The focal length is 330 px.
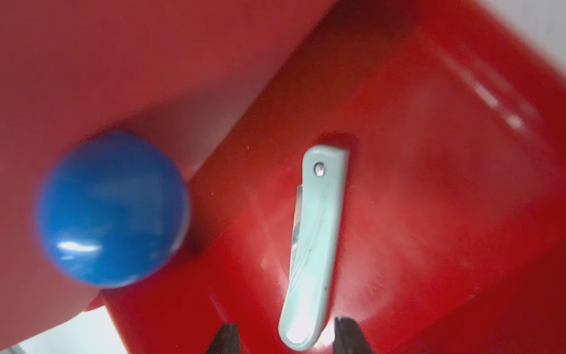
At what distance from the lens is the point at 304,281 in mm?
206

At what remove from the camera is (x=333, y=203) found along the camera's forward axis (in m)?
0.192

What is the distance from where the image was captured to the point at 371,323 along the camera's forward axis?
0.205 m

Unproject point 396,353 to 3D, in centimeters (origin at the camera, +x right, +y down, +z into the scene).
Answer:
(6.1, 8.9, 19.5)

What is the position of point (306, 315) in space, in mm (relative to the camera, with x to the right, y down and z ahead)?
(13, 78, 208)

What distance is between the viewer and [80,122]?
0.066 metres

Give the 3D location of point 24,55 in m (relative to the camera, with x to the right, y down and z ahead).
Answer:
(-0.042, -0.018, 0.047)

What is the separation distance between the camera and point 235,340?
9.0cm

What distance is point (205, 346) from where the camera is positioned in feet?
0.649

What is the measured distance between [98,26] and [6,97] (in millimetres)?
19

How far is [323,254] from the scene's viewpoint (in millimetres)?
199

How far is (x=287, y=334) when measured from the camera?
21.5 centimetres

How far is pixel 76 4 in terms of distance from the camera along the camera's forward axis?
4.7cm

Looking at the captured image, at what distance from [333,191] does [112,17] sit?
153mm
